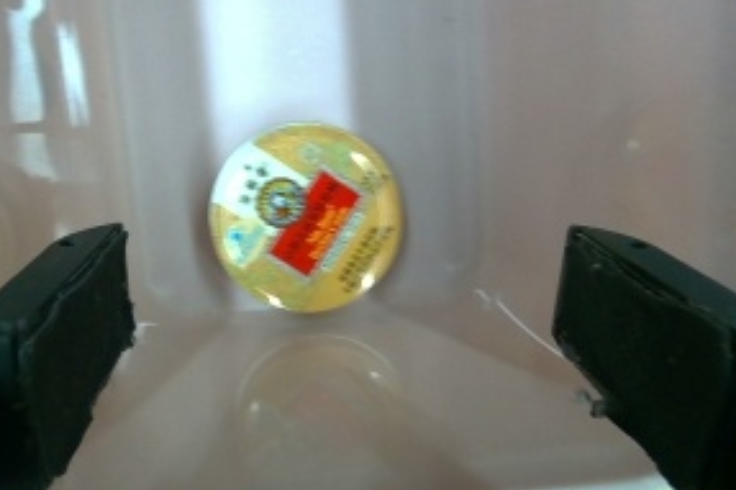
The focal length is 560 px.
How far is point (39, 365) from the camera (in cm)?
6.2
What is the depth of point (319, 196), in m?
0.20
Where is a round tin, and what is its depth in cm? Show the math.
Location: (303, 216)
Endpoints: (211, 218), (401, 218)
Apparent span = 401 - 211 = 190 px
Real span ≈ 6.9 cm
Depth = focal length · real span / apparent span = 560 · 6.9 / 190 = 20.3 cm
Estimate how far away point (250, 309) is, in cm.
22.9
